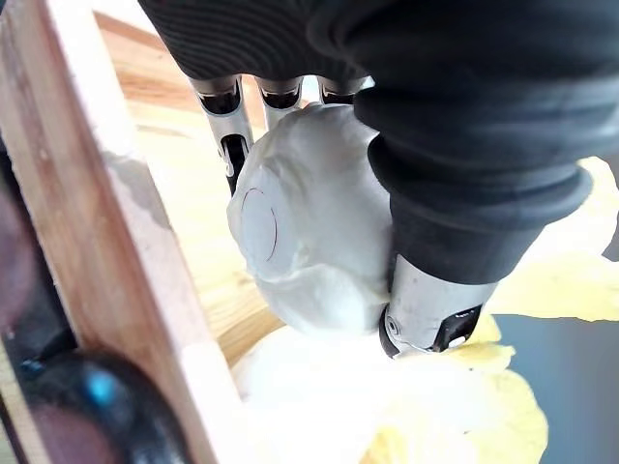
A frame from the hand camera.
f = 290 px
Comparing pixel column 401, row 327 and pixel column 395, row 74, the more distant object is pixel column 401, row 327.
The distance between the lens and pixel column 472, row 313 is 2.9 inches.
The z-distance from the camera to pixel column 68, row 26 is 2.1 inches.
The estimated depth of pixel column 101, row 334 from the camera is 2.4 inches.
The 3D distance between pixel column 208, row 58 and pixel column 365, row 133 comes to 1.9 inches.
A string stretched from pixel column 68, row 26 to pixel column 401, row 327 would measure 3.9 inches.
The picture puts pixel column 208, row 58 at a depth of 3.2 inches.
